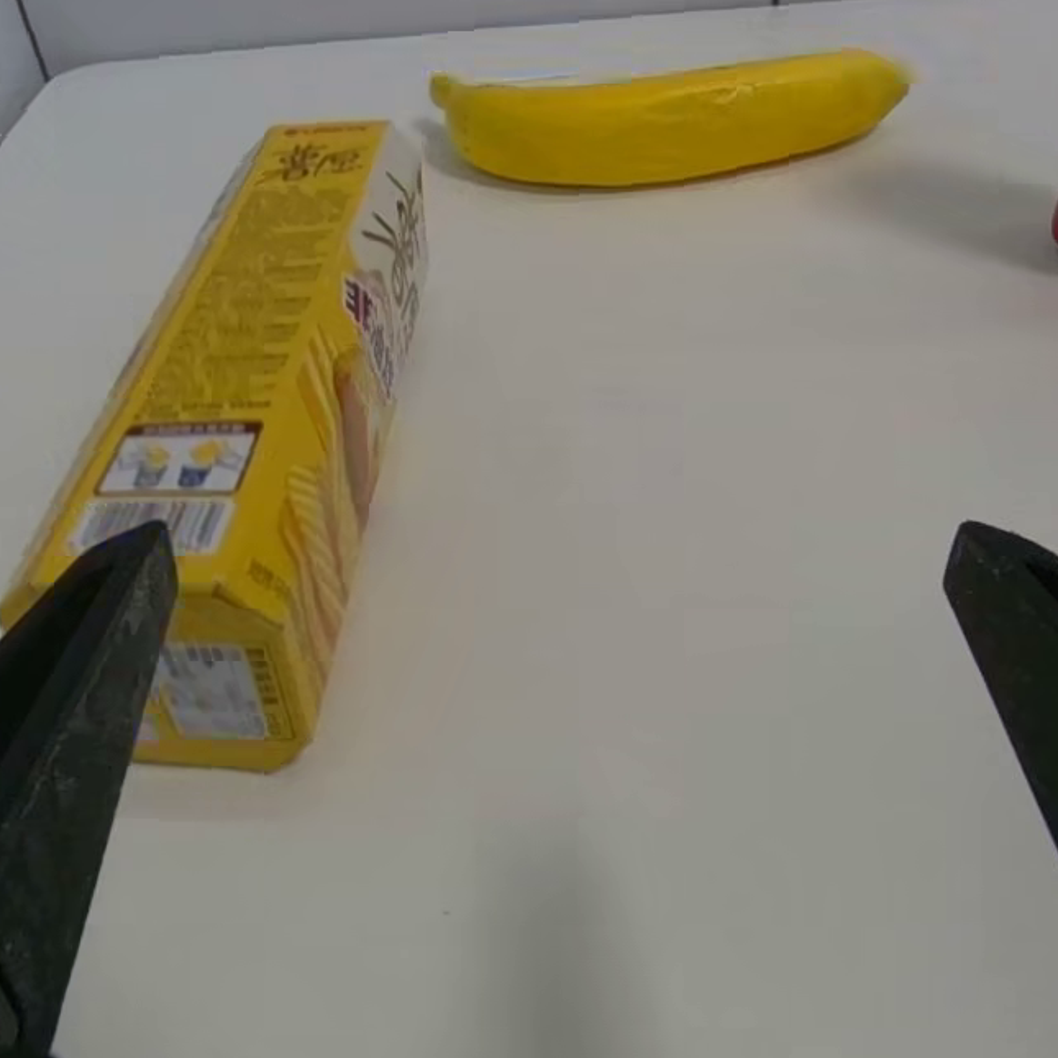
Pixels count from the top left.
In the real world, how wide is the banana? Tell me briefly.
The width across the banana works out to 4.2 cm.
